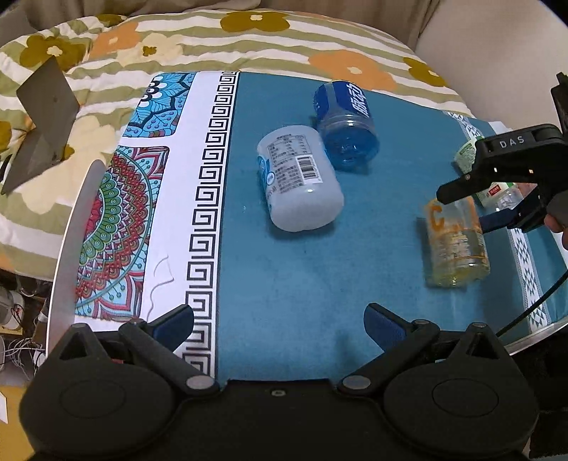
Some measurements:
Of the flowered quilt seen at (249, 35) and the patterned mat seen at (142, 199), the shallower in depth is the patterned mat.
The white cup seen at (298, 177) sits 18 cm from the camera.
The real-world width of the white cup seen at (298, 177) is close to 6 cm.
Measured point to point, the blue cup seen at (346, 124) and the white cup seen at (298, 177) are 8 cm apart.
The scene depth at the blue cup seen at (346, 124) is 22 cm.
